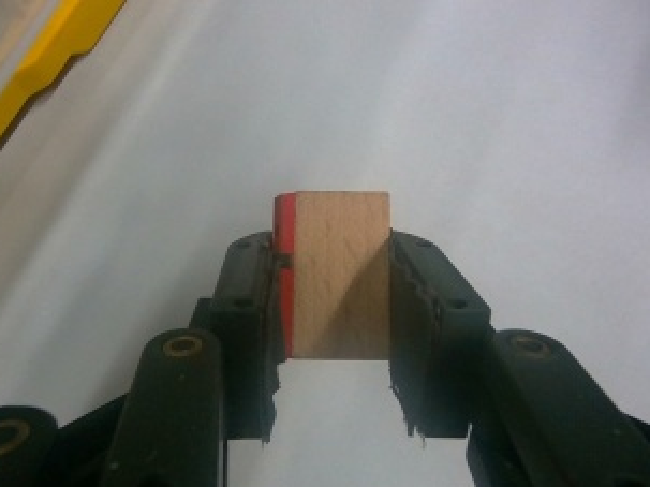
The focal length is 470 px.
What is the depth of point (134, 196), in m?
0.19
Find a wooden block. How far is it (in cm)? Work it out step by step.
Pixel: (340, 258)
Endpoints: (341, 194), (341, 357)
Apparent span = 357 - 194 = 163 px
Real span ≈ 3.0 cm
Distance = focal length · real span / apparent span = 470 · 3.0 / 163 = 8.7 cm
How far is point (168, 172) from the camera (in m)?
0.19
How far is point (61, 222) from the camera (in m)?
0.19
